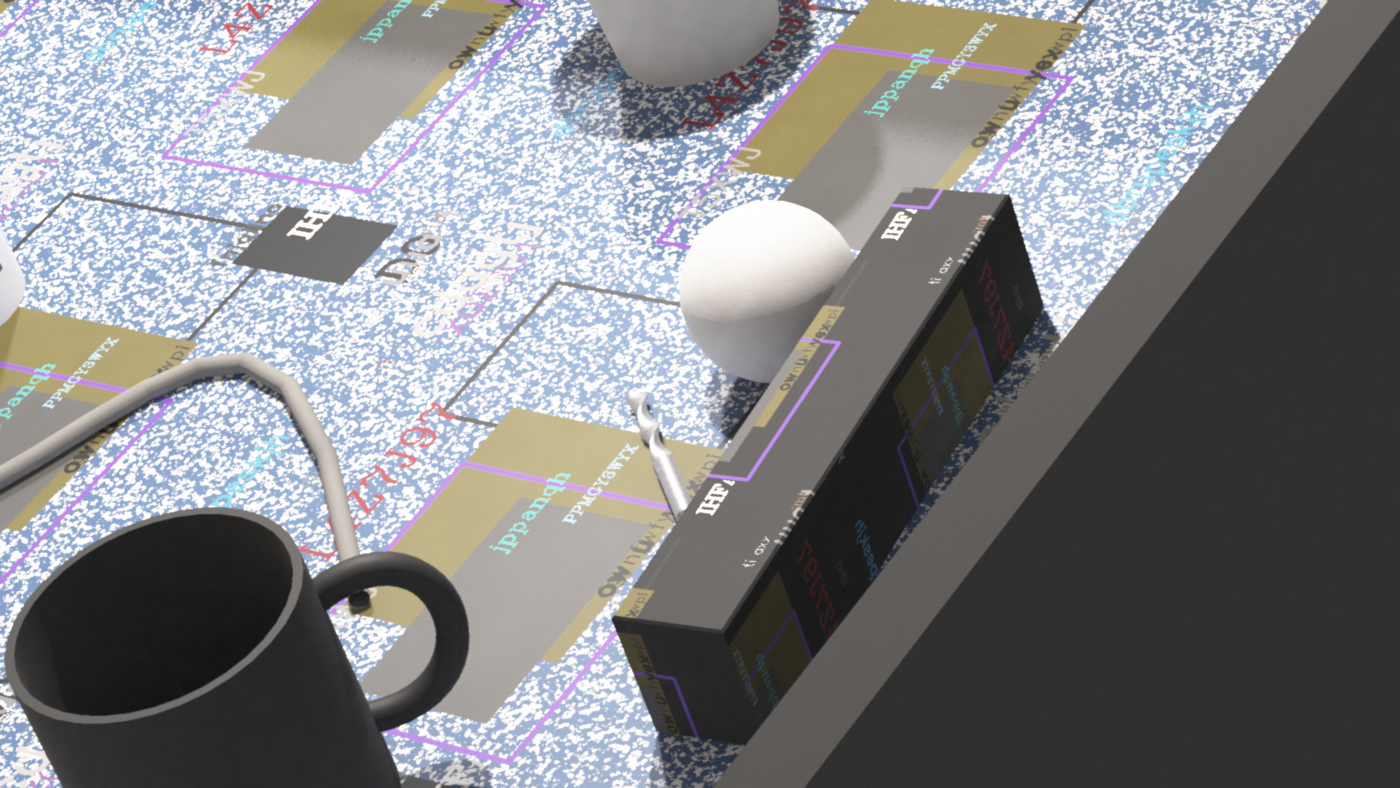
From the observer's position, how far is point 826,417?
1.335 meters

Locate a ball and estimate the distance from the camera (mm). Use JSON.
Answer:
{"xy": [759, 284], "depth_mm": 1395}

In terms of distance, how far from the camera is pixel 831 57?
61.76 inches

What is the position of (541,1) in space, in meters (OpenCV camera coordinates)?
(-0.057, -0.142, 1.652)

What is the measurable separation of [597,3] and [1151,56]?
7.68 inches

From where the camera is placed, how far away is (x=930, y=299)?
136.5 centimetres

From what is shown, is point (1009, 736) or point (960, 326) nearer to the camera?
point (1009, 736)

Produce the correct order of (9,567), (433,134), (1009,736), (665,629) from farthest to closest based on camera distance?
(433,134) > (9,567) > (665,629) > (1009,736)

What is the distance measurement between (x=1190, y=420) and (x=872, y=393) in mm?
286

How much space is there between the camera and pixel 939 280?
1.372 m

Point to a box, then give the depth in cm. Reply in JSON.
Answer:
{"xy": [830, 464], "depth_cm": 131.8}

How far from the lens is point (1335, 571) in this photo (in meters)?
1.128

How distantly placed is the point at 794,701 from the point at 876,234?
0.441 meters

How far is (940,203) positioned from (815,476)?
12.7cm

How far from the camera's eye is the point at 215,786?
1.270m

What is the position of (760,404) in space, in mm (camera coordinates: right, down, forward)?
(18, 3, 1349)

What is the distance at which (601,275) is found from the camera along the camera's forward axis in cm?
150.7

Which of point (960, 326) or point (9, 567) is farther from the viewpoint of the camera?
point (9, 567)

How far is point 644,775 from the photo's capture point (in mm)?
1307
